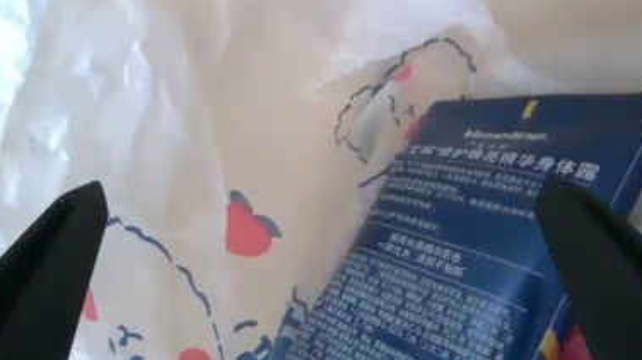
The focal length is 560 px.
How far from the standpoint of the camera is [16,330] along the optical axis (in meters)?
0.076

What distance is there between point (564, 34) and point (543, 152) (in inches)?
1.51

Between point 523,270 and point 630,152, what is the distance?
0.135 feet

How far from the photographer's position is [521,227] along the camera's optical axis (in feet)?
0.519

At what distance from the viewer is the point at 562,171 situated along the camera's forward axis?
161 millimetres

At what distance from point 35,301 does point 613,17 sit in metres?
0.164

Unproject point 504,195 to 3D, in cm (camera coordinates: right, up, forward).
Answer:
(5.4, -0.5, 16.8)

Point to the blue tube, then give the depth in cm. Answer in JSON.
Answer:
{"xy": [473, 325], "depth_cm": 15.2}

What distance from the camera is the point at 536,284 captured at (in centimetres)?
14.7

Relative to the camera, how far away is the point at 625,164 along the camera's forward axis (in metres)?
0.150

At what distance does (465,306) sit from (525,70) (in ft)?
0.277

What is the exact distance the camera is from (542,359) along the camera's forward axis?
0.141 metres

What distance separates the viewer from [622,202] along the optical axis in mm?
147

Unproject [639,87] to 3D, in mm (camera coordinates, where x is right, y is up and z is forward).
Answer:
(86, 25, 158)

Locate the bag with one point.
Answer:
[166, 118]

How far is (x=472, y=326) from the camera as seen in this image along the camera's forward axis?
0.498 ft
